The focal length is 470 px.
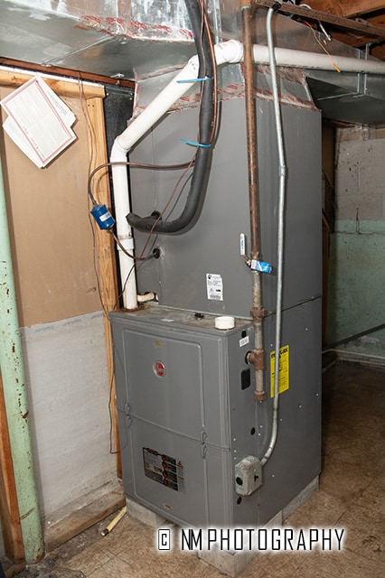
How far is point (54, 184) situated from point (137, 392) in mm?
1006

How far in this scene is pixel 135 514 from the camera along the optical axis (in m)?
2.31

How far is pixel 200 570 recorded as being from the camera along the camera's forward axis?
77.3 inches

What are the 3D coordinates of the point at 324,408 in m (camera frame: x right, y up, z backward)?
(0.96, -0.87, -3.39)

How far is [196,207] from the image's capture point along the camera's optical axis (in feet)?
5.89

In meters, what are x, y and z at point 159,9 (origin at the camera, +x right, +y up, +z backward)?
(-0.11, 0.95, -1.58)

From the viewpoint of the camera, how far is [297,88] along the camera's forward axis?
2.02m

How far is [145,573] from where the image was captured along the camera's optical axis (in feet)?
6.41

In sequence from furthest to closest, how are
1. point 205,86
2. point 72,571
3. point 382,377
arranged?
point 382,377, point 72,571, point 205,86

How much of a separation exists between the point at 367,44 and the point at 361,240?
1.88m

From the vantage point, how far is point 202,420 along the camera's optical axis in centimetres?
188

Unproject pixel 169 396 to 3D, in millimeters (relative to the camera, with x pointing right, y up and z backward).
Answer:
(-99, -462, -1997)

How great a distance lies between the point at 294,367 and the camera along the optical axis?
2137mm

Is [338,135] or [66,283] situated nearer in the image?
[66,283]

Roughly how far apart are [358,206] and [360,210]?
4 cm

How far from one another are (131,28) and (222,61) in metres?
0.34

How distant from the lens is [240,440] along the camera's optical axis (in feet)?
6.15

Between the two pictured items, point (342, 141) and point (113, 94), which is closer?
point (113, 94)

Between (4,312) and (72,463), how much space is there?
0.87 metres

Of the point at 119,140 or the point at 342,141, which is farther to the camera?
the point at 342,141

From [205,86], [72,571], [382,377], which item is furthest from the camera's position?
[382,377]

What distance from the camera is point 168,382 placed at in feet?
6.51

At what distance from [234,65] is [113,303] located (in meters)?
1.20
